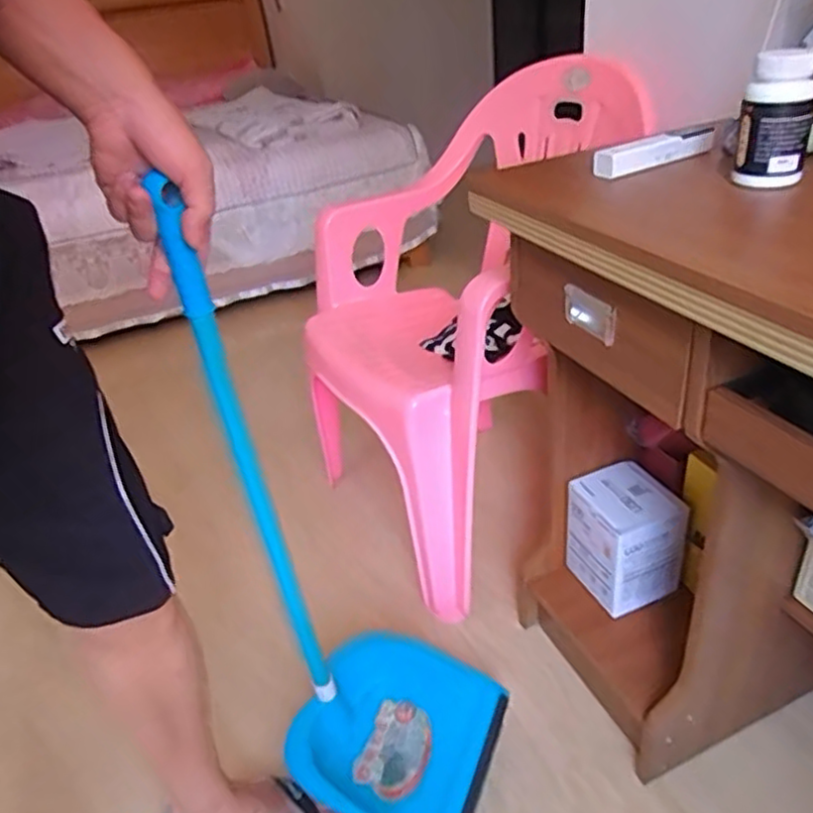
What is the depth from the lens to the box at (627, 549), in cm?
101.6
